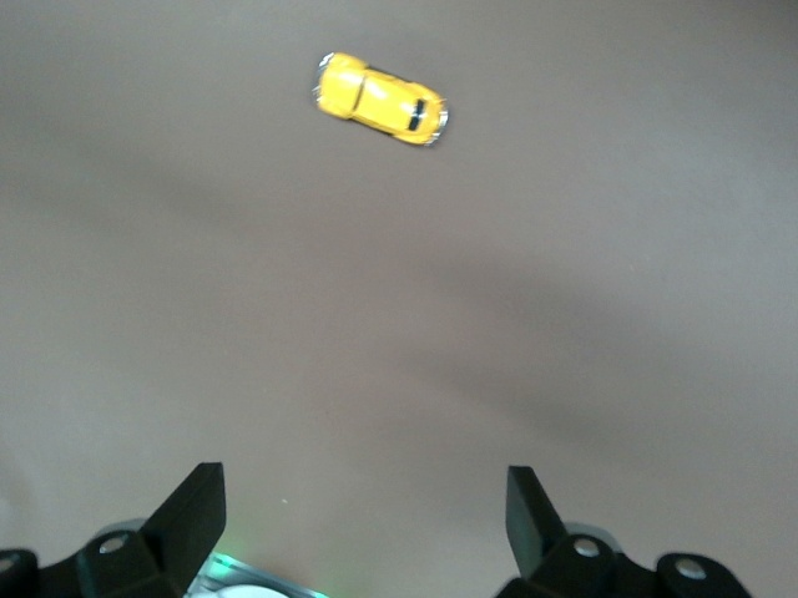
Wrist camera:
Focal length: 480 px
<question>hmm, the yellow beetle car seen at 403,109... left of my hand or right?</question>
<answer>right</answer>
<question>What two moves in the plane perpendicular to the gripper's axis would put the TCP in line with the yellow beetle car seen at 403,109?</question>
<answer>right: 0.014 m / up: 0.186 m</answer>
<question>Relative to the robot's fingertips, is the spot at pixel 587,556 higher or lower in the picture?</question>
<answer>lower</answer>
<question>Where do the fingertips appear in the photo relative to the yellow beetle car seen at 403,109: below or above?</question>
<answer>below</answer>
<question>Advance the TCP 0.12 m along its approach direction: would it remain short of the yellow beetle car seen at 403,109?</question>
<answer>yes</answer>
